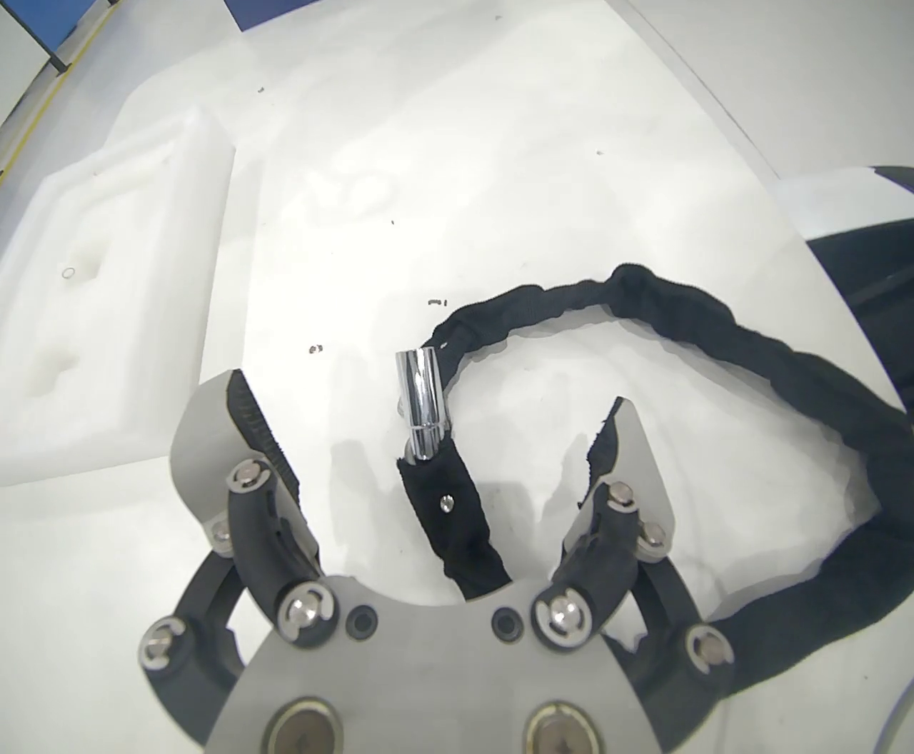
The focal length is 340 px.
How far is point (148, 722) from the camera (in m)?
0.148
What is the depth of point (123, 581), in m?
0.178
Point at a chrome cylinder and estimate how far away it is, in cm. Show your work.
Position in the image: (423, 400)
Edge pixels: (411, 350), (431, 458)
Size in the image = √((431 − 411)² + (458 − 350)²) = 110 px
Actual size ≈ 4.7 cm
Distance = focal length × actual size / size in the image = 340 × 4.7 / 110 = 14.5 cm
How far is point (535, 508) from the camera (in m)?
0.152
